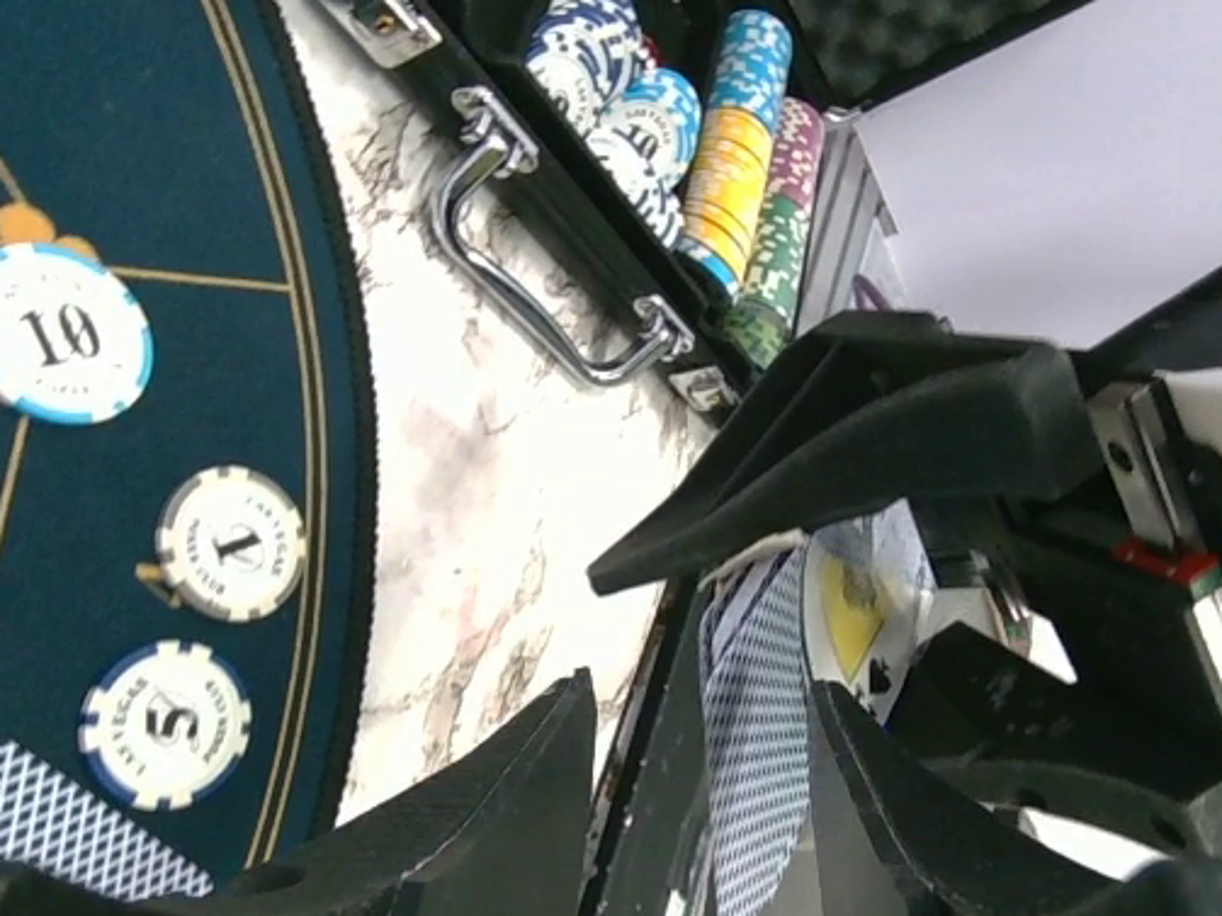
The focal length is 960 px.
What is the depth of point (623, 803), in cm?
40.1
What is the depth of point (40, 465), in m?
0.210
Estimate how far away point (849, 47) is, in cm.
51.3
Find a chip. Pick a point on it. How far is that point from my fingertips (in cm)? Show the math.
Where the fingertips would meet: at (698, 701), depth ≈ 14.9 cm
Chip: at (168, 715), depth ≈ 22.9 cm
Ahead = object depth − fingertip depth = 22.9 − 14.9 = 8.0 cm
Right of the fingertips ≈ -13.3 cm
Down from the fingertips ≈ 1.4 cm
Straight-line distance = √(ahead² + right² + down²) = √(8.0² + (-13.3)² + 1.4²) = 15.6 cm
